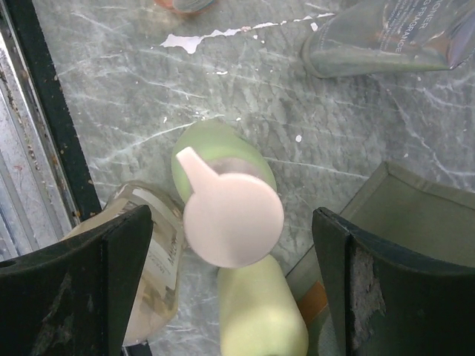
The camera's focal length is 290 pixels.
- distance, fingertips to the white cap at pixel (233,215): 0.016 m
